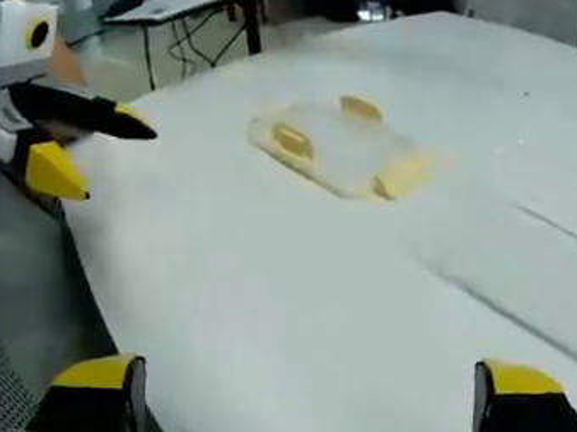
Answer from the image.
Looking at the point at column 137, row 280 and the point at column 359, row 79, the camera sits closer to the point at column 137, row 280.
The point at column 552, row 374 has a depth from the camera of 6.1 inches.
Of the pair the point at column 166, row 94 and the point at column 253, row 274, the one farther out is the point at column 166, row 94.
Judging by eye, the point at column 547, row 309 is 7.4 inches from the camera.
Judging by eye, the point at column 248, row 308 is 9.0 inches from the camera.
